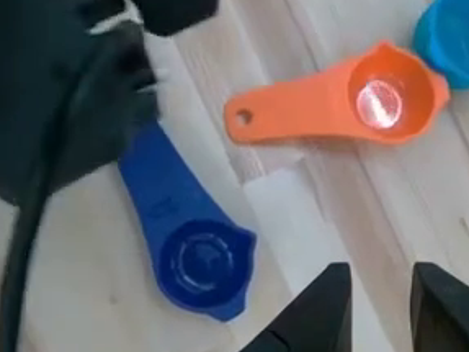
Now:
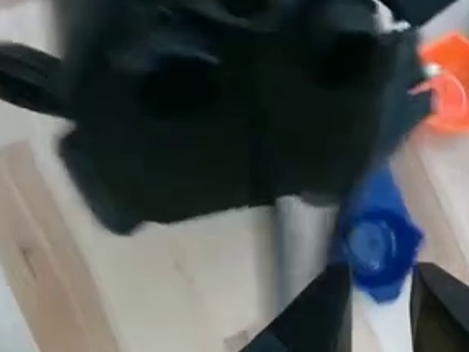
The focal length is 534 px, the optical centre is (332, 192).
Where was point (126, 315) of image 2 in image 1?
out of view
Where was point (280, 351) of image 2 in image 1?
on the gripper
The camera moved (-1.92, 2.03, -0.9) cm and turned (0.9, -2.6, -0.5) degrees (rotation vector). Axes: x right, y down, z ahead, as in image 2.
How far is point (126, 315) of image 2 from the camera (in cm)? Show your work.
Same point in image 1: out of view, so can't triangulate
Estimated depth ≈ 29.8 cm
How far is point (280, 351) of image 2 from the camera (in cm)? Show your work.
Same point in image 1: it moves with the camera, so can't triangulate
Estimated depth ≈ 6.8 cm
